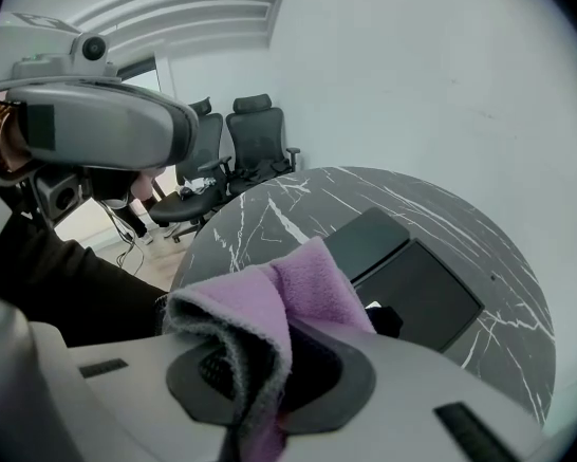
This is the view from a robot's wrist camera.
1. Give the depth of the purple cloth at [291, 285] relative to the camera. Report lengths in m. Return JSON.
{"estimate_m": 0.110}
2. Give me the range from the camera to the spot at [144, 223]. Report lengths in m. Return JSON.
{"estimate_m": 1.277}
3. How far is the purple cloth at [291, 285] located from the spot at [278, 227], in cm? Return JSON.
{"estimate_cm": 18.2}
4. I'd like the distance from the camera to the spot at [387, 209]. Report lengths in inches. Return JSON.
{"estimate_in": 12.7}
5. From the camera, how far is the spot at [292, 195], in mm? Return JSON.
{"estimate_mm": 383}
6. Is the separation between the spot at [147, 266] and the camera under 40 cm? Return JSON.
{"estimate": false}
